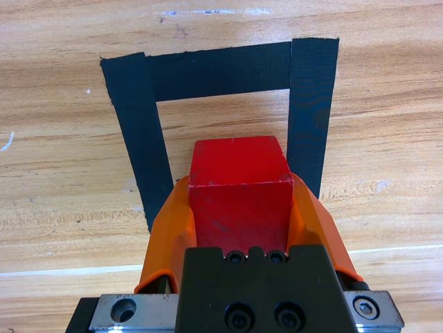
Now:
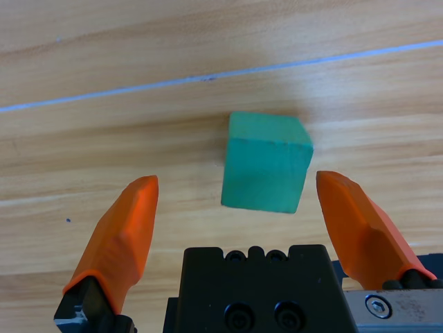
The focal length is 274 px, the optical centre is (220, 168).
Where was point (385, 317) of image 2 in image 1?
on the gripper
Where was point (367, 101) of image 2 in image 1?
out of view
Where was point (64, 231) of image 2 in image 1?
out of view
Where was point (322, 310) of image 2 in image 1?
on the gripper
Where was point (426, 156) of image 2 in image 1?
out of view
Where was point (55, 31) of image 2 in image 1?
out of view
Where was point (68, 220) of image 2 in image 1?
out of view
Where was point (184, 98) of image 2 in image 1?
out of view
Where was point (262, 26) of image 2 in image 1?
out of view
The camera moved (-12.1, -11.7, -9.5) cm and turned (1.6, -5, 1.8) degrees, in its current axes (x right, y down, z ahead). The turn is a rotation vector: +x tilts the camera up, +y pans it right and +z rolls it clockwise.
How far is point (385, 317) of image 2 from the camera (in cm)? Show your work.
Match in image 1: it moves with the camera, so can't triangulate
Depth ≈ 6.4 cm
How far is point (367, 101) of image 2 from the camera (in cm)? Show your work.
Match in image 1: out of view, so can't triangulate
Depth ≈ 15.3 cm
